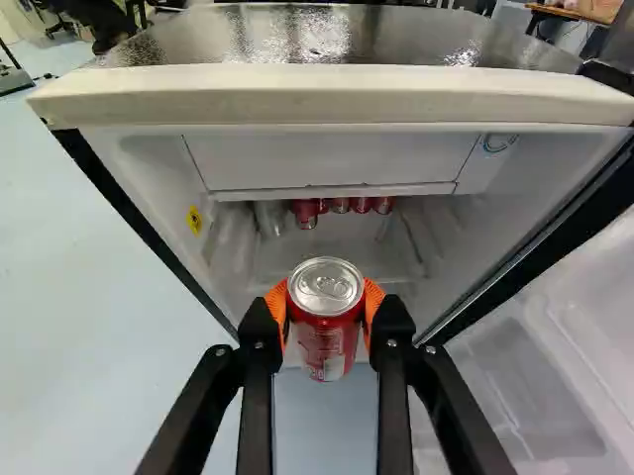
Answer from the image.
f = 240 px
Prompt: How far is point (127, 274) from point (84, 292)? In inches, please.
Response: 6.2 in

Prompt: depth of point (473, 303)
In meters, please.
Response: 0.387 m

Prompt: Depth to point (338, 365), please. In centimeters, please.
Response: 19.5 cm

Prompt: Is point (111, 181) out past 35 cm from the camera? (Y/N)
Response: N

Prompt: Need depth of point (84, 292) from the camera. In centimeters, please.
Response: 92.7 cm

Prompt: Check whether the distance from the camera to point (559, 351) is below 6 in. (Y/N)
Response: N

